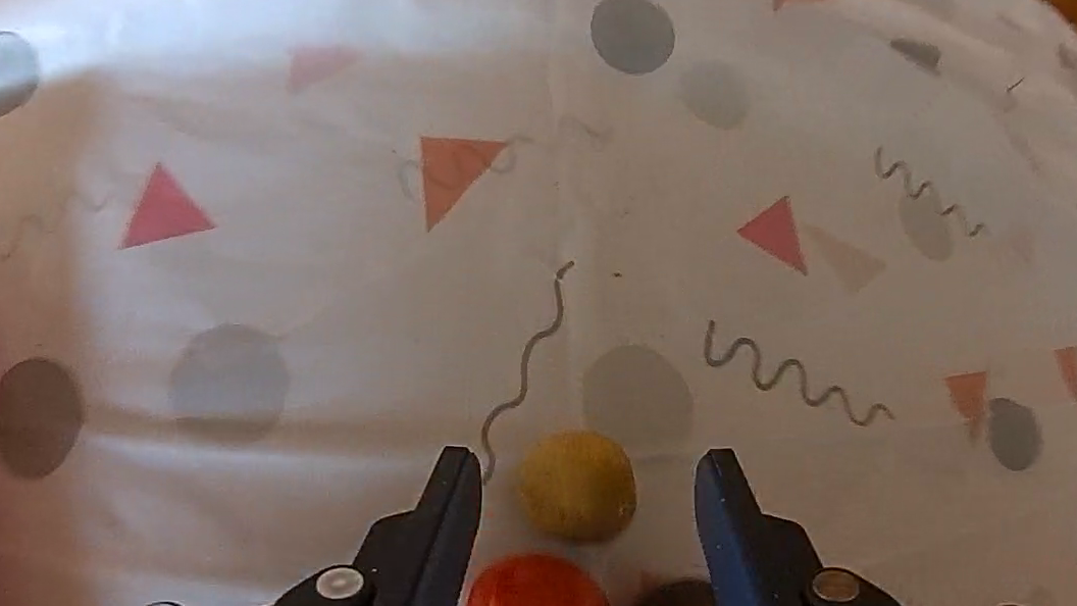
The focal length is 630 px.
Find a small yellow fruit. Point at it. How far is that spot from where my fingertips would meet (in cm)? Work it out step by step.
Where the fingertips would meet: pixel (586, 459), depth ≈ 13.1 cm
Small yellow fruit: pixel (578, 488), depth ≈ 12.5 cm
Forward = object depth − fingertip depth = 12.5 − 13.1 = -0.6 cm
Right of the fingertips ≈ -0.2 cm
Down from the fingertips ≈ 0.5 cm
Total distance = √(forward² + right² + down²) = √((-0.6)² + (-0.2)² + 0.5²) = 0.8 cm
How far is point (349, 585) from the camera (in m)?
0.071
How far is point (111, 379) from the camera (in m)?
0.117
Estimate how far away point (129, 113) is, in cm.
14.1
